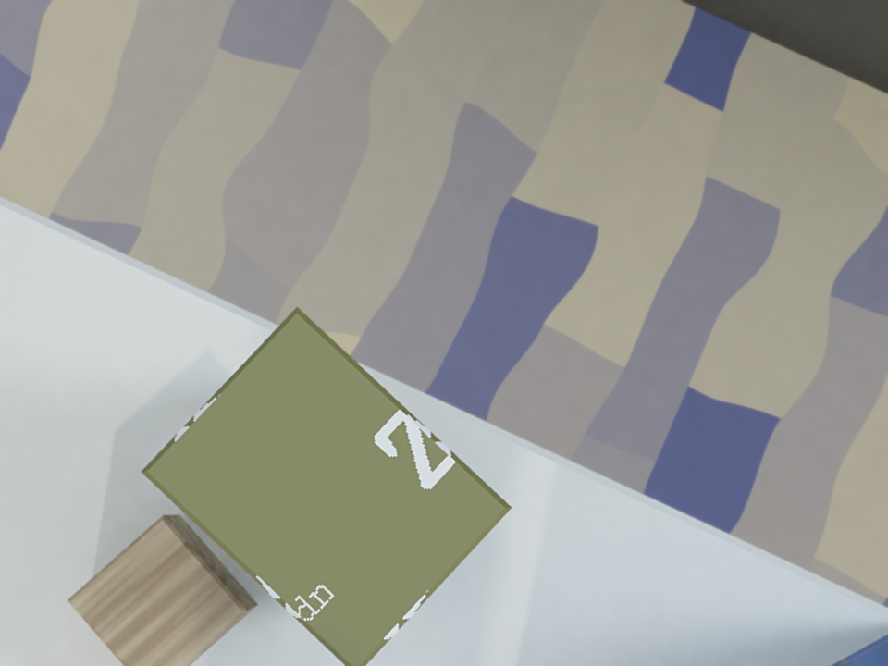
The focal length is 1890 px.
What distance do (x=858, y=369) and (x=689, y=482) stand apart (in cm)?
13.2

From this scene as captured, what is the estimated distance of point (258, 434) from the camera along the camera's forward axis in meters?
0.28

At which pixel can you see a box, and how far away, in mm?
[326,490], 278 mm

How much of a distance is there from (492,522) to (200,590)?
0.560ft

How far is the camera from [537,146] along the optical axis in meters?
1.23

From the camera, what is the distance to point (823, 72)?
4.058 feet

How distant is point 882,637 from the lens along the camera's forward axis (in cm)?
46.0

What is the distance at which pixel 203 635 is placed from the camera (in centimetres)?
43.2

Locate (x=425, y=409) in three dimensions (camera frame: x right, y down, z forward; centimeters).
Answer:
(-0.4, 1.9, 46.7)

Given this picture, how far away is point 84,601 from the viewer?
433 mm

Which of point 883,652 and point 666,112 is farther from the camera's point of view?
point 666,112

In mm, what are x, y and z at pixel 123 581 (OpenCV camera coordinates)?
(-73, 57, 433)

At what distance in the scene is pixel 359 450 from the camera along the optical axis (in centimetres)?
27.8

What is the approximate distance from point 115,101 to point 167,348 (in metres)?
0.80

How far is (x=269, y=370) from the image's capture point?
279 millimetres

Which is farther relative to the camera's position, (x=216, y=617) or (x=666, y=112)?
(x=666, y=112)

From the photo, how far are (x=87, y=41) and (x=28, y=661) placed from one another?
83.4 centimetres

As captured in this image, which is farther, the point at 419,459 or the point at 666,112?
the point at 666,112
